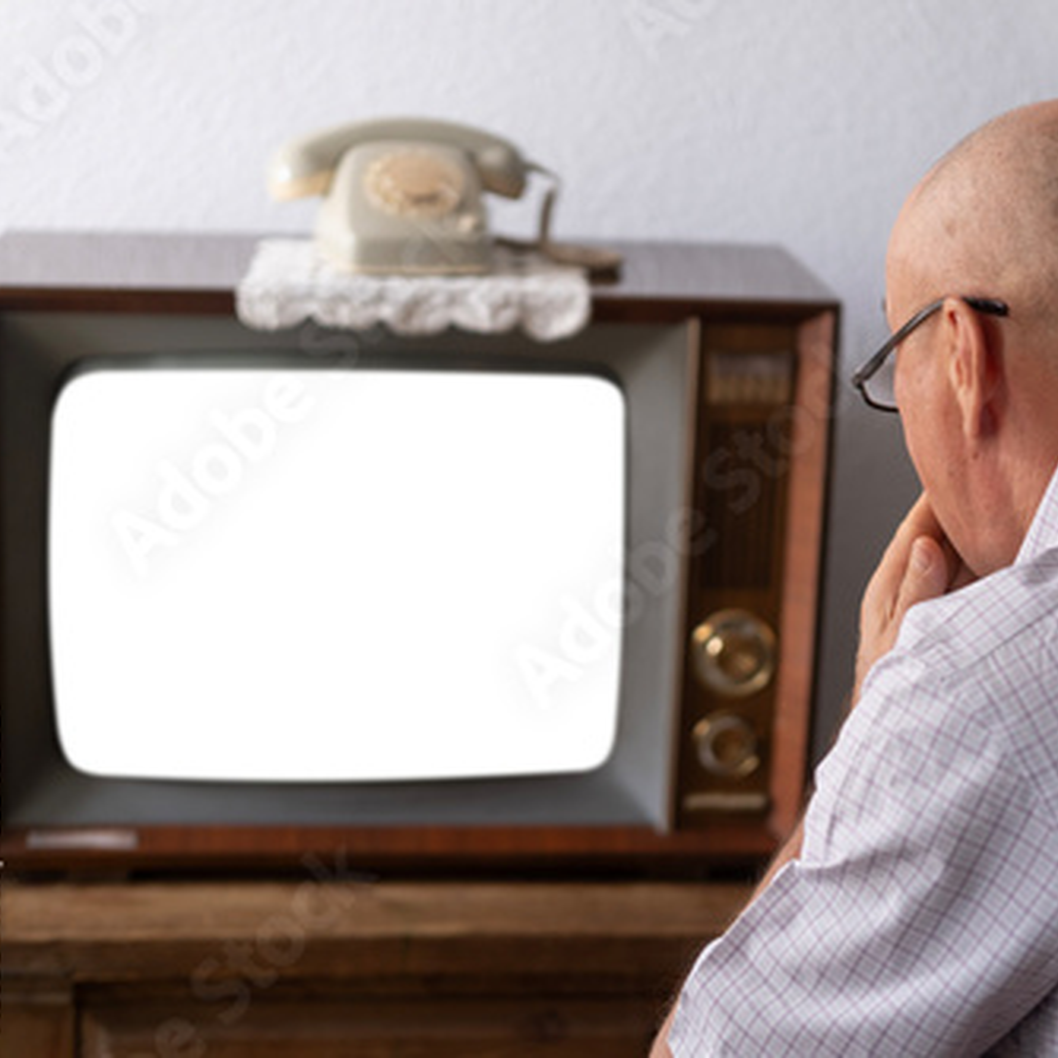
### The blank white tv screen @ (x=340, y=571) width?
The blank white tv screen @ (x=340, y=571): about 0.45m.

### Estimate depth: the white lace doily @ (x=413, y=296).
I'd say 2.37m.

